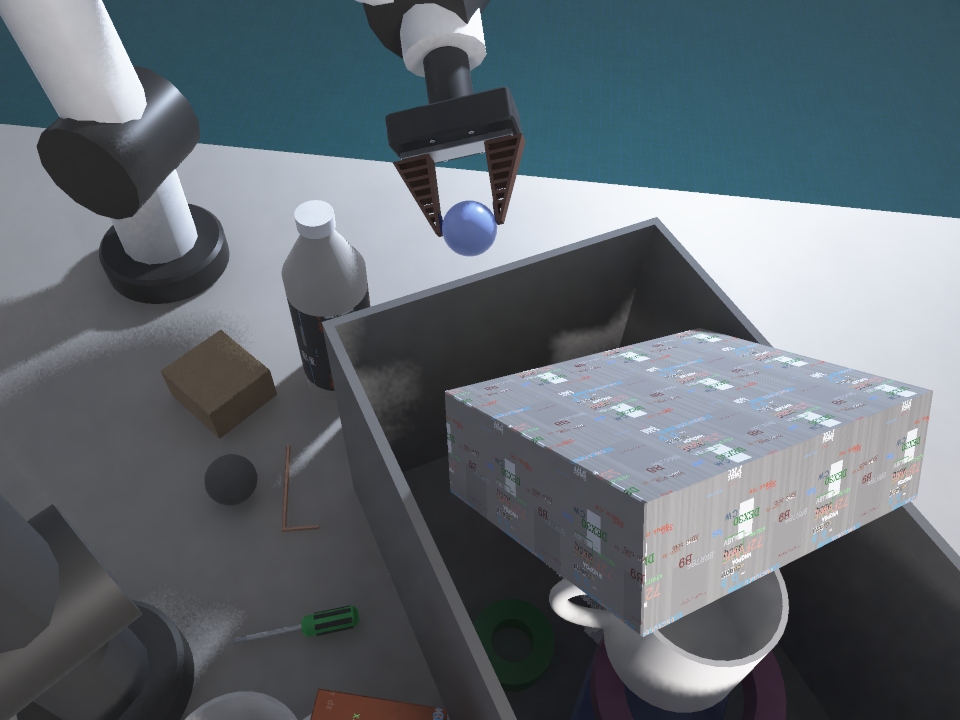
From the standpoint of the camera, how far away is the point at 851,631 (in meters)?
0.508

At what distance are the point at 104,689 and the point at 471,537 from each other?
11.22 inches

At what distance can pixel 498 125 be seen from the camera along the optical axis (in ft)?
2.088

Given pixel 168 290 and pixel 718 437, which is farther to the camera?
pixel 168 290

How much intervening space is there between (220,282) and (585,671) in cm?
53.0

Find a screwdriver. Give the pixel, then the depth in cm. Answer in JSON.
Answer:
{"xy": [313, 624], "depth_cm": 58.0}

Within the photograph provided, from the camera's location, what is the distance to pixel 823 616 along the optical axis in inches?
20.91

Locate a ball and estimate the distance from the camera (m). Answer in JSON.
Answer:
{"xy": [230, 479], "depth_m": 0.625}

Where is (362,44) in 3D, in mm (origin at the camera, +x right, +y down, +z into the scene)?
(-421, -1131, 2749)

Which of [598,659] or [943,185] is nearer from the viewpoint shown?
[598,659]

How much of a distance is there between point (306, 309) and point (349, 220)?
27.9 cm

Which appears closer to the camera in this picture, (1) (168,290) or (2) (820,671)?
(2) (820,671)

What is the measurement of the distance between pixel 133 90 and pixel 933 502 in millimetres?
788

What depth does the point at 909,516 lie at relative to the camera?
0.427m

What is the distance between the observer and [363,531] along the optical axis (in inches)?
25.37

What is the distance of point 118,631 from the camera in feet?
1.465

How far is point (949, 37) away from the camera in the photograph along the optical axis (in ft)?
9.621

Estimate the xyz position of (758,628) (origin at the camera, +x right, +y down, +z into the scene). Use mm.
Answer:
(150, 145, 413)

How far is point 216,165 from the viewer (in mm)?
930
